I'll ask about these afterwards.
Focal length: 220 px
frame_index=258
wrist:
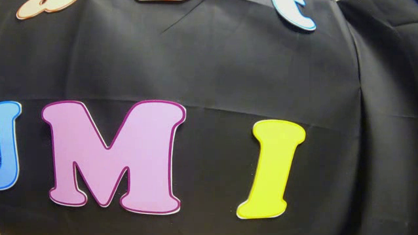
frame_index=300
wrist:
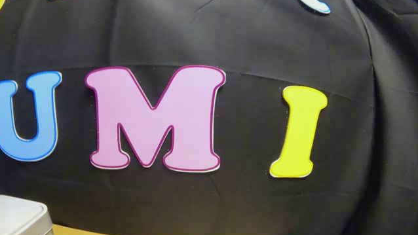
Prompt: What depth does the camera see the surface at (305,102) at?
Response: 57.2 centimeters

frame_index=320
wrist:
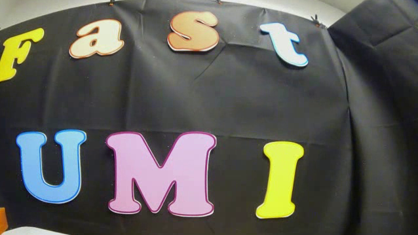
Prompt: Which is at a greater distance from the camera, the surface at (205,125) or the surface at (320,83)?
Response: the surface at (320,83)

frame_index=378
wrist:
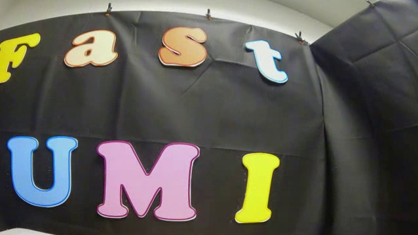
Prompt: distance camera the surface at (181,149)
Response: 71.2 centimeters

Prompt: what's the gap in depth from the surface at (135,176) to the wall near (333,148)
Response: 20.6 centimeters

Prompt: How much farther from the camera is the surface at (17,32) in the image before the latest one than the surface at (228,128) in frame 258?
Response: 16.9 centimeters

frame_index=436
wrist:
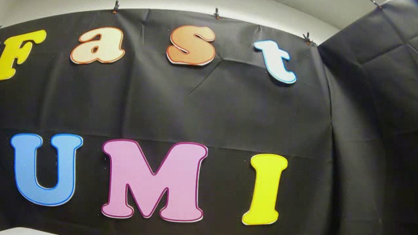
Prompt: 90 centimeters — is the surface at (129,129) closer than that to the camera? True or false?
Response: true

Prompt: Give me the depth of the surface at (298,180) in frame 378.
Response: 80.4 centimeters

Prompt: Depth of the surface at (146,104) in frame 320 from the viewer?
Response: 67.2 centimeters

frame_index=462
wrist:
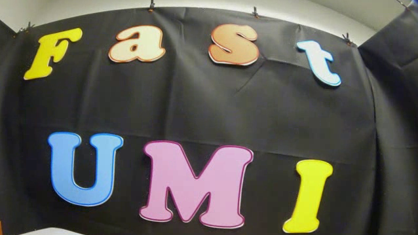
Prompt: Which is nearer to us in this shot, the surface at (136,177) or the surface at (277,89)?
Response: the surface at (136,177)

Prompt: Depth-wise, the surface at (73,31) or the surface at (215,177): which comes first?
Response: the surface at (215,177)

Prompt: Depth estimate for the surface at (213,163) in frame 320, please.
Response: 65.7 centimeters

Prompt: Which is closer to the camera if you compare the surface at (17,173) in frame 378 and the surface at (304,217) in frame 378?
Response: the surface at (17,173) in frame 378

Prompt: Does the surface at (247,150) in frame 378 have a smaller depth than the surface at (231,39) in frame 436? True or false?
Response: true

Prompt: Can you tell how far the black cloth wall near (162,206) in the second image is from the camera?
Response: 56.2 centimeters

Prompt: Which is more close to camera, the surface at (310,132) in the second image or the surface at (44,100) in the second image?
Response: the surface at (44,100) in the second image

